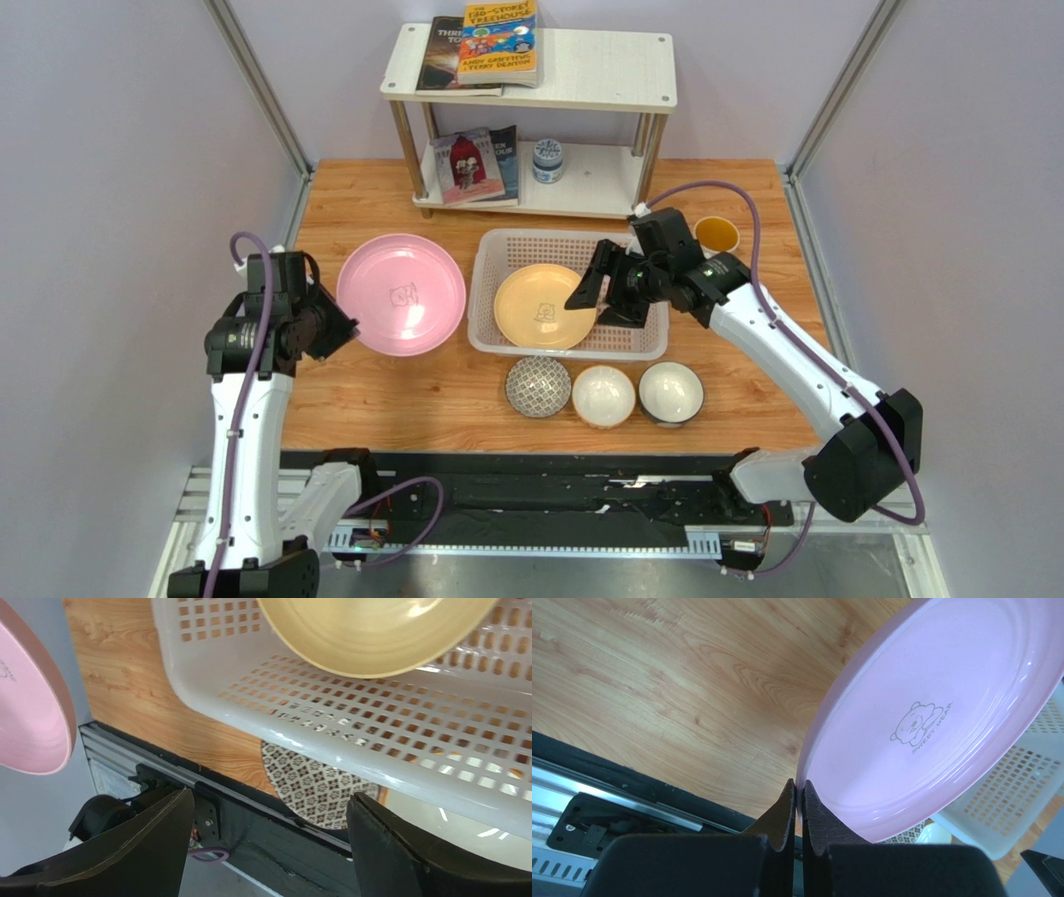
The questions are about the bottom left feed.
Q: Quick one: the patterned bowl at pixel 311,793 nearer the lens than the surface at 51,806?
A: yes
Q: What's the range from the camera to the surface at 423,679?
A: 26.6 cm
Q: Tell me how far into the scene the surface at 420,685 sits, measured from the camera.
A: 26.4 cm
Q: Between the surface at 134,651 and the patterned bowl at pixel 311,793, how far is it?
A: 35.5 cm
